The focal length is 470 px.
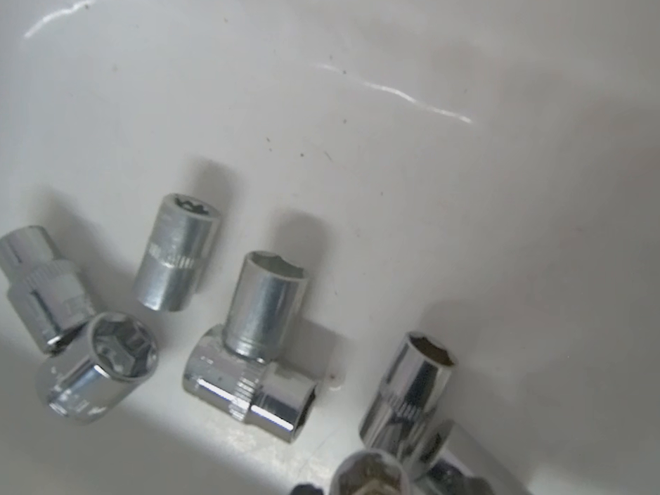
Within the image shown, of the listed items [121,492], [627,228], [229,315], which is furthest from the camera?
[121,492]

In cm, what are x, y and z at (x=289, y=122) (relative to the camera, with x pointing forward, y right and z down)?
(11.3, -1.0, -2.8)

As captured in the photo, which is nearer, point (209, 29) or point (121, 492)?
point (209, 29)

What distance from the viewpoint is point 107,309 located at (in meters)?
0.13

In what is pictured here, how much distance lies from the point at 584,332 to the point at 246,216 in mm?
83

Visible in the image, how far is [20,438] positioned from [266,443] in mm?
77

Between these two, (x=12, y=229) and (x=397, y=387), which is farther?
(x=12, y=229)

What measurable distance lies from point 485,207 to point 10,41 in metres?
0.13

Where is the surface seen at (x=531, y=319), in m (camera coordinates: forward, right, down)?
(0.107, 0.046, 0.015)

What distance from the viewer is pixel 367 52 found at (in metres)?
0.10

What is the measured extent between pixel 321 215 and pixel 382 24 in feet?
0.14

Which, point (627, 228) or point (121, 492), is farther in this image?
point (121, 492)

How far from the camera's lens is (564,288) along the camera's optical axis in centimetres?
10.4

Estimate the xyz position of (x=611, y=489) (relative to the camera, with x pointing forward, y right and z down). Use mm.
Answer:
(110, 65, 52)

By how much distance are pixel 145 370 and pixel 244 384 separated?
0.03 m

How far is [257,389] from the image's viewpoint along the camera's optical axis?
0.387 feet

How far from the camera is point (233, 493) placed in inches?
5.30

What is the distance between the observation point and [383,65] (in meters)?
0.10

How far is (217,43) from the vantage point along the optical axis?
113 millimetres

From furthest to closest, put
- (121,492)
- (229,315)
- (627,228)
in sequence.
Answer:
(121,492) → (229,315) → (627,228)

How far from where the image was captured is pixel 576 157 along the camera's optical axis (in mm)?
98

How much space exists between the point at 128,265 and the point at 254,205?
40 millimetres

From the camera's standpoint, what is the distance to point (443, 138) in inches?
4.12
